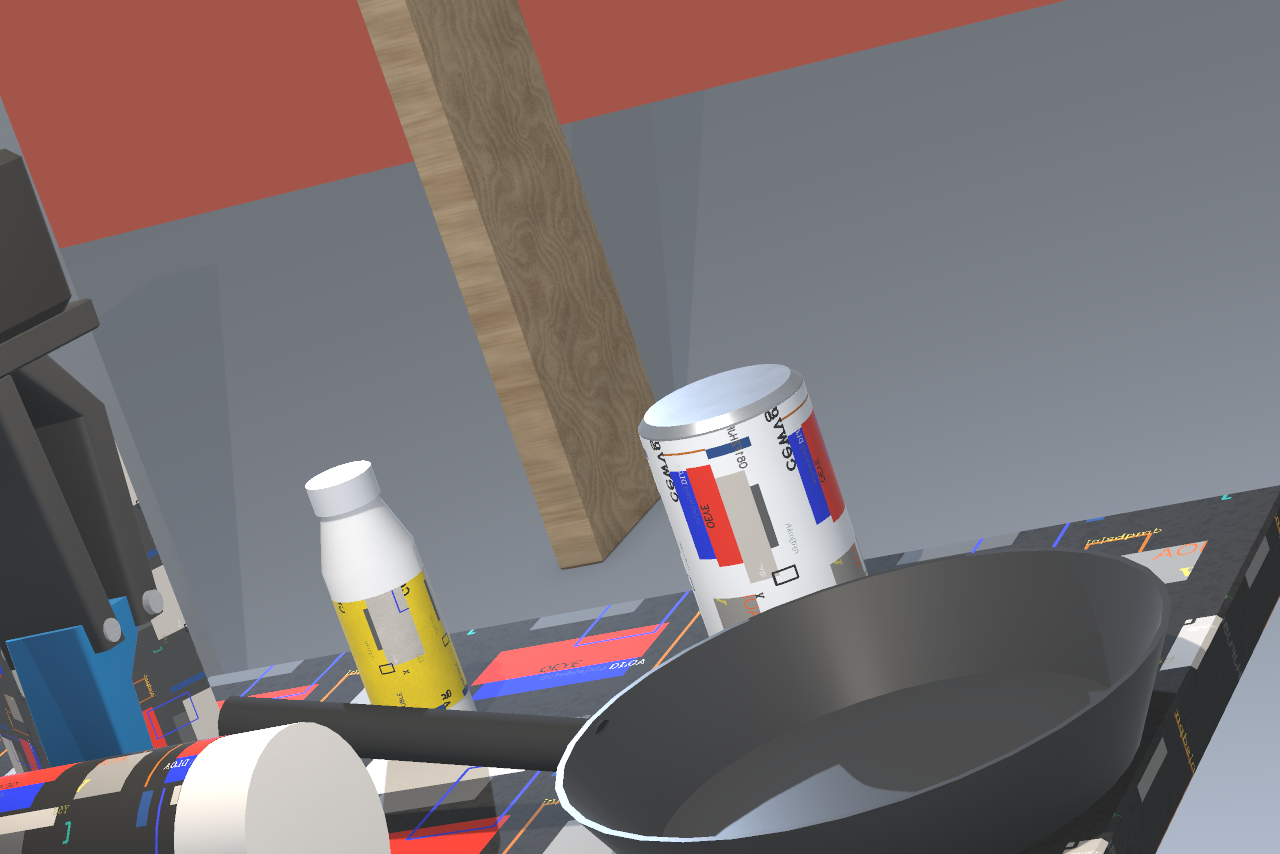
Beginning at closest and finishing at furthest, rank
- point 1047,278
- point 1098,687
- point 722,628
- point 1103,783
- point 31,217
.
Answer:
point 31,217 → point 1103,783 → point 1098,687 → point 722,628 → point 1047,278

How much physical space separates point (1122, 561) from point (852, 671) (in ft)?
0.428

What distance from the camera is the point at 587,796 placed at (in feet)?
4.466

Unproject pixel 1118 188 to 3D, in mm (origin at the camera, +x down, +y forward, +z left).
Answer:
(-310, 4696, -623)

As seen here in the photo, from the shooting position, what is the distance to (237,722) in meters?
1.471

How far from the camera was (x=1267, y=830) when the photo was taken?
2742mm

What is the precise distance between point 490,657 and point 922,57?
432.9 cm

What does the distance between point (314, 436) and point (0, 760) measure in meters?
3.093

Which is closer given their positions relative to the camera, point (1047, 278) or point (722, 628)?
point (722, 628)

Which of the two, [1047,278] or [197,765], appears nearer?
[197,765]

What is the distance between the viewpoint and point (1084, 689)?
1.384m

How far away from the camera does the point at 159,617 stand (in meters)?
1.502

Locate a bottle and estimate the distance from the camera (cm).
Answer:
(384,595), 155.2 cm

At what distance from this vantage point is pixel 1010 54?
5.700 metres

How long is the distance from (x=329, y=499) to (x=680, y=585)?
221.6 centimetres

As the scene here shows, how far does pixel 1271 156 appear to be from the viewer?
459.7 centimetres

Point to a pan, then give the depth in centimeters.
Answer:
(838, 716), 144.1 centimeters

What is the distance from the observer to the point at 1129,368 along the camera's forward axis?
3.950 meters

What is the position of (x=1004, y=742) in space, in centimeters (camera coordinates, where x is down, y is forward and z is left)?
(11.9, 136.0, -13.7)
